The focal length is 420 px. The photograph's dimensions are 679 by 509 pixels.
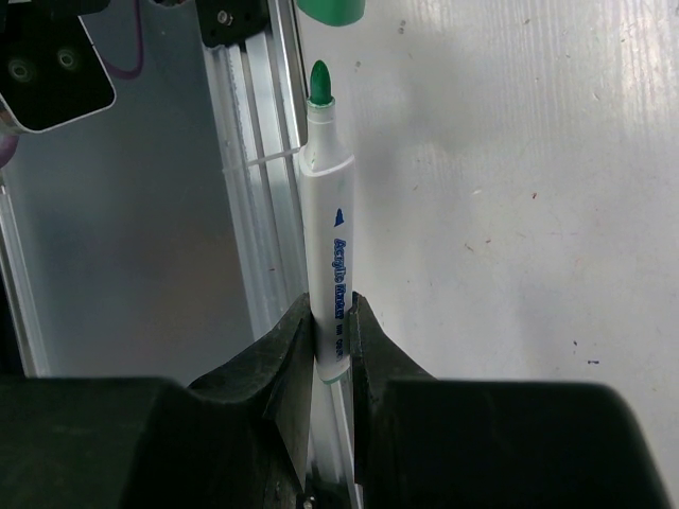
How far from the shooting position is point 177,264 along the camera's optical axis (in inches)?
17.42

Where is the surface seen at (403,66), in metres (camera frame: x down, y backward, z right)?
(-0.134, -0.300, 0.040)

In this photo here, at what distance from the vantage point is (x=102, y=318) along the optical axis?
0.525 meters

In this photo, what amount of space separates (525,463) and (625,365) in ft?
0.946

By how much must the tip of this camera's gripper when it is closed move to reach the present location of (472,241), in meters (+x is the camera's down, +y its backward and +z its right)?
(-0.026, -0.146, 0.093)

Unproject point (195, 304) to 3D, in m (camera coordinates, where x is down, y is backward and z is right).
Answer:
(0.055, -0.439, -0.161)

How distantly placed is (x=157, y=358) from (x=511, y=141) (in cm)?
43.9

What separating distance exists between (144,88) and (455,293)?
0.369 metres

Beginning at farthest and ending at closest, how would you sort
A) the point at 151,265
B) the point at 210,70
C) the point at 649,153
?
the point at 151,265 > the point at 210,70 > the point at 649,153

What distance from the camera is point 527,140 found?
0.882 feet

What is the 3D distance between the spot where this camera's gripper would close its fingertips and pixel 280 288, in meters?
0.239

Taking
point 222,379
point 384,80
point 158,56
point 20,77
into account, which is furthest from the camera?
point 158,56

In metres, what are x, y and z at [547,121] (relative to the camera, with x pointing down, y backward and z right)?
(-0.083, -0.262, 0.126)

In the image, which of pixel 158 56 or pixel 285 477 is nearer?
pixel 285 477

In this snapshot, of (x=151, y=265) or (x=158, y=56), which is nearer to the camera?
(x=158, y=56)

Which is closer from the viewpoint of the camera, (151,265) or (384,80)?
(384,80)

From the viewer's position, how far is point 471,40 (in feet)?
0.904

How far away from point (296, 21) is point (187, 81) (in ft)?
0.423

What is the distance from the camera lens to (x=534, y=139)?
267 millimetres

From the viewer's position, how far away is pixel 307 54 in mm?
335

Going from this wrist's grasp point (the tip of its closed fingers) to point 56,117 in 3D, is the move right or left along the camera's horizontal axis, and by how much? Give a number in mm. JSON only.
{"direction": "left", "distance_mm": 107}

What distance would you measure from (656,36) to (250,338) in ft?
1.251

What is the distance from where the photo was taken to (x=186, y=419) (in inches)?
1.57

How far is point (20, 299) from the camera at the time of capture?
616 mm

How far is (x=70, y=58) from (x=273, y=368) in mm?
156

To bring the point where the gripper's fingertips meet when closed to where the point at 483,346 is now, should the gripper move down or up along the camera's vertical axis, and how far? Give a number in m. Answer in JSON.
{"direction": "down", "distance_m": 0.050}

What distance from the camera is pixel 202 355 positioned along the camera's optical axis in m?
0.448
